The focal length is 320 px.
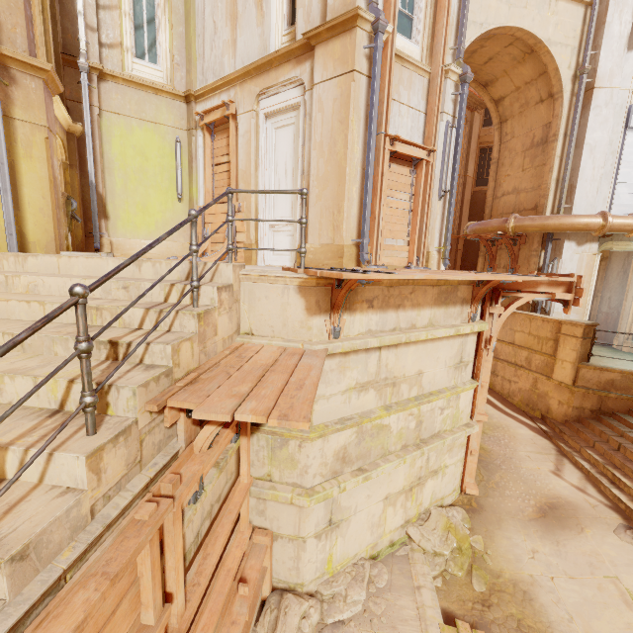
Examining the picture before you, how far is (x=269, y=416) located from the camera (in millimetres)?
2318

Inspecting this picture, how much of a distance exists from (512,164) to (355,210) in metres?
8.76

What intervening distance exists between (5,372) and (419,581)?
6.43 metres

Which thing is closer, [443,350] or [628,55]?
[443,350]

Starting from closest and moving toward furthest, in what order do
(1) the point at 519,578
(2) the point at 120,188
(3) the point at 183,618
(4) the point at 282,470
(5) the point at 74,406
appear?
(5) the point at 74,406
(3) the point at 183,618
(4) the point at 282,470
(1) the point at 519,578
(2) the point at 120,188

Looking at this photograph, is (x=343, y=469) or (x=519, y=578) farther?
(x=519, y=578)

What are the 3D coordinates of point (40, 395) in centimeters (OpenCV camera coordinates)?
(-213, 61, 244)

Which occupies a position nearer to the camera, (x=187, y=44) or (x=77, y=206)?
(x=77, y=206)

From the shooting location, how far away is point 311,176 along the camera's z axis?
6.89 meters

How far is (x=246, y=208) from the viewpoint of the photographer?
27.4ft

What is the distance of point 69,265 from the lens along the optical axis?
4297mm

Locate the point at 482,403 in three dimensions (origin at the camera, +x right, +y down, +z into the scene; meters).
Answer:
(3.57, 1.87, 6.83)

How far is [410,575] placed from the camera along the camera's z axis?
17.9ft

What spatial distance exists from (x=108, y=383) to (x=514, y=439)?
33.6ft

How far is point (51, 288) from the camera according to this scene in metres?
3.86

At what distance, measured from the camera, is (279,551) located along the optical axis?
485 centimetres

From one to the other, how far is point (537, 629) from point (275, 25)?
1273 cm

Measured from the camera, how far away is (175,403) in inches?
98.7

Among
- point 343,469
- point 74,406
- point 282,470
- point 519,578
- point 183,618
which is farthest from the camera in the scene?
point 519,578

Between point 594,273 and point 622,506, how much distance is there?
7.10m

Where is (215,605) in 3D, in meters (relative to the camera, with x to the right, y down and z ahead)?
(-1.11, 3.18, 3.48)

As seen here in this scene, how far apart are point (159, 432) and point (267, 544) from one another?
3111 mm

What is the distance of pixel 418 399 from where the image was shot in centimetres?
563
